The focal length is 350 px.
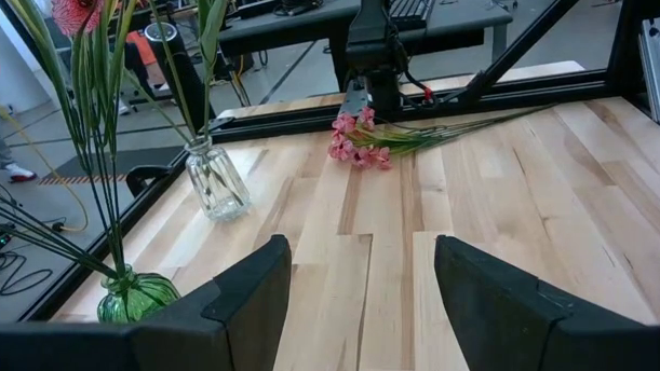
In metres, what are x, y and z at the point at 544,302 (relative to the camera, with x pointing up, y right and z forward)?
(-0.022, 0.040, 0.064)

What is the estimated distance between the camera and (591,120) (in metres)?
0.493

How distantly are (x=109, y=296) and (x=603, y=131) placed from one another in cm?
61.4

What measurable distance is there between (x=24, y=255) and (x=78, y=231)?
0.315 m

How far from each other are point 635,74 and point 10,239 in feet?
10.412

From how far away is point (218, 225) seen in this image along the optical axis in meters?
0.477

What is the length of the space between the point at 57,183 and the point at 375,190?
3334mm

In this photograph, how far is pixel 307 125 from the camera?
0.660 meters

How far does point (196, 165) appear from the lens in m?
0.447

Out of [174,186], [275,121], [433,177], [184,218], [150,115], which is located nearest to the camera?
[433,177]

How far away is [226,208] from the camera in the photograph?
477mm

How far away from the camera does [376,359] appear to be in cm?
27.9

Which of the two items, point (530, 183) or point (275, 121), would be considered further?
point (275, 121)

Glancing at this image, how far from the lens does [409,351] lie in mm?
278

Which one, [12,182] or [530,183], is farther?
[12,182]

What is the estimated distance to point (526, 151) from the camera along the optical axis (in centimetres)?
46.4

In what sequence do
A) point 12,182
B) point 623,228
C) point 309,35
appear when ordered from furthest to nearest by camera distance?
point 12,182
point 309,35
point 623,228

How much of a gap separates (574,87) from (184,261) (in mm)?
630

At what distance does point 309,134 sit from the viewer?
65.5 centimetres

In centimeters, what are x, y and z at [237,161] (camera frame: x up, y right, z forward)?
(4.3, -16.6, 62.8)

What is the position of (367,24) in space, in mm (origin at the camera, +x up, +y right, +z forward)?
(250, 58, 541)

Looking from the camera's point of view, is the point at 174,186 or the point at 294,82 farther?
the point at 294,82

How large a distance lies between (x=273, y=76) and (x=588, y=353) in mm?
4002
